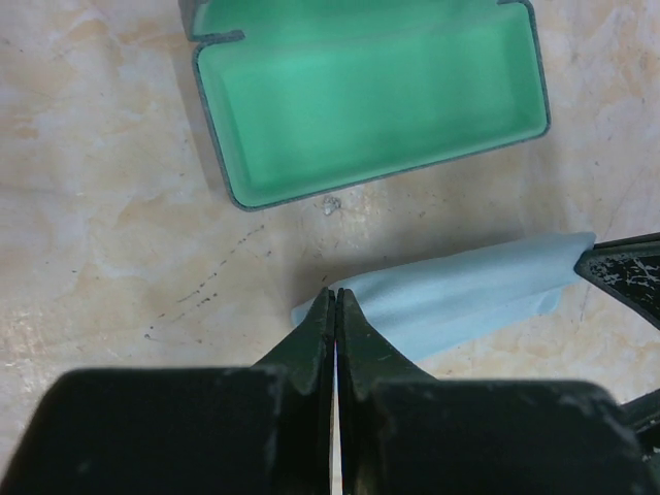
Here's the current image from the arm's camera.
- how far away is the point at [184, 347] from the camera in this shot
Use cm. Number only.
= 17.4
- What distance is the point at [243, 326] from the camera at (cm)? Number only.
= 18.1
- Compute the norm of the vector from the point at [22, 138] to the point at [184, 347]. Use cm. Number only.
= 10.2
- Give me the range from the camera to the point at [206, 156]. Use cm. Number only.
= 16.9
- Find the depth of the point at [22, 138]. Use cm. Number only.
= 14.9
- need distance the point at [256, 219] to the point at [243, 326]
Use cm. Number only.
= 4.8
